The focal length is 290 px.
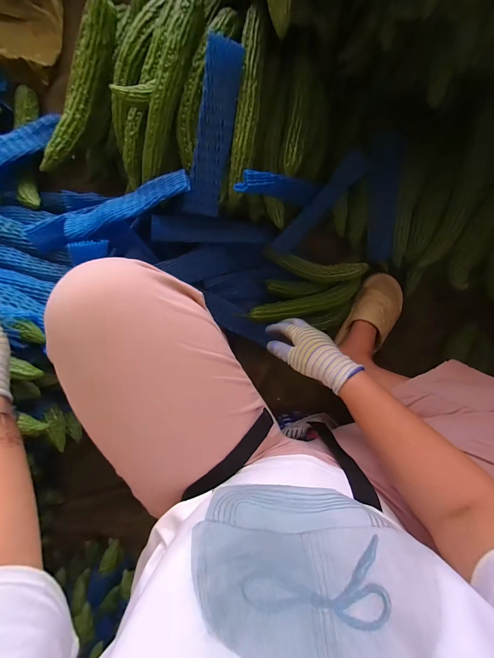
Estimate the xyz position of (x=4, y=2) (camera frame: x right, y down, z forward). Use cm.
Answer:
(-51.3, -69.0, 60.6)

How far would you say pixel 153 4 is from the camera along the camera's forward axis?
45.9 cm

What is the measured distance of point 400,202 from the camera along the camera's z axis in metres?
0.544

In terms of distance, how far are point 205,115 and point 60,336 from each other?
0.394m

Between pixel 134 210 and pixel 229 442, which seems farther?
pixel 134 210

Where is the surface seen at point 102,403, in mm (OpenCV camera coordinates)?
(-154, 79, 304)

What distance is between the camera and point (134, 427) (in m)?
0.320

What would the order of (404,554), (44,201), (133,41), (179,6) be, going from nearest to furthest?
1. (404,554)
2. (179,6)
3. (133,41)
4. (44,201)

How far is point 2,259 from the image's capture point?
535mm

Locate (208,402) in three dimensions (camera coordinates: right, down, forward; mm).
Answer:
(-44, 85, 331)

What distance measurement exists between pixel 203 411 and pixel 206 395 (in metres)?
0.019

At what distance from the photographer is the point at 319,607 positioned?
0.578ft

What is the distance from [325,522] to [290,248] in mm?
469

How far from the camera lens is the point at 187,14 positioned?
15.98 inches

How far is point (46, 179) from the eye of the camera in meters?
0.621

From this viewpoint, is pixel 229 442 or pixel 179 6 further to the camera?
pixel 179 6

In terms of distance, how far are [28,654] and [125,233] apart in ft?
1.765

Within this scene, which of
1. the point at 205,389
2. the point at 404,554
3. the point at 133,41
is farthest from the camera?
the point at 133,41

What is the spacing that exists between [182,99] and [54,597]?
615mm

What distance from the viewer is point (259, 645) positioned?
161 mm

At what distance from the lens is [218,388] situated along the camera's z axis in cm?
33.0

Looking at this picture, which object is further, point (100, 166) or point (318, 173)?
point (100, 166)

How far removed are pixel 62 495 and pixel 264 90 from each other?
3.108 feet
